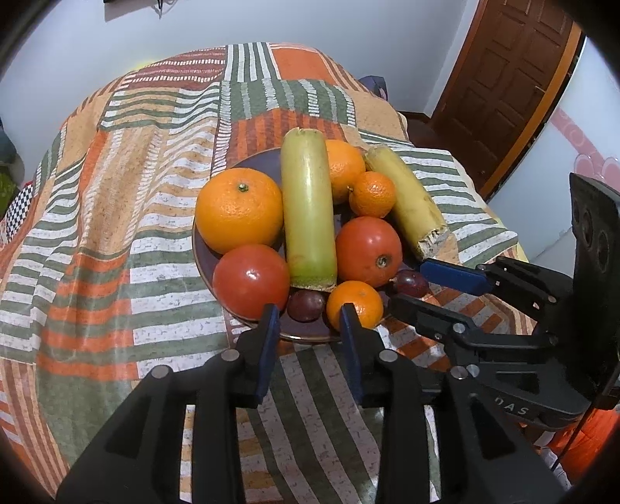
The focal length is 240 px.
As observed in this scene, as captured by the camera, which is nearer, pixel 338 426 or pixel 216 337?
pixel 338 426

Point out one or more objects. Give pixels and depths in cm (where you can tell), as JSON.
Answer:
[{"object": "dark purple plate", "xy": [201, 263], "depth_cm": 15.9}, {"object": "striped patchwork bedspread", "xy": [116, 233], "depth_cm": 17.6}, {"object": "brown door", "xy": [500, 89]}]

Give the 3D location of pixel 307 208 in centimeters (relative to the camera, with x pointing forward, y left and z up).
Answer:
(14.7, 0.2, 2.6)

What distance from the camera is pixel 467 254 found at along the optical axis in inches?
8.47

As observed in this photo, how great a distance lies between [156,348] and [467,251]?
29.5 centimetres

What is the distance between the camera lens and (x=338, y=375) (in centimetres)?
14.0

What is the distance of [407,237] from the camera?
170 mm

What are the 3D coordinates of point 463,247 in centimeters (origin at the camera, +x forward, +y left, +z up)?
(21.4, -16.0, 0.2)

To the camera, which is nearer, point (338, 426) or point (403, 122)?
point (338, 426)

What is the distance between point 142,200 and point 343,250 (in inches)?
8.18

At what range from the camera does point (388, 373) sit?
0.069 m

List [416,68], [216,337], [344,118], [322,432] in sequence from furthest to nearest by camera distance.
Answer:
1. [416,68]
2. [344,118]
3. [216,337]
4. [322,432]

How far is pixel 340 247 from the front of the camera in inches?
6.10

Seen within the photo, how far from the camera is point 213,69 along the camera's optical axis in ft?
1.057

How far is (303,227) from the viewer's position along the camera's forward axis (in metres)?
0.146

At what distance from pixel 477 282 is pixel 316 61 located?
1.727ft

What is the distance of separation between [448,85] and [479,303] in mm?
2084

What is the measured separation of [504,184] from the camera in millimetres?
892
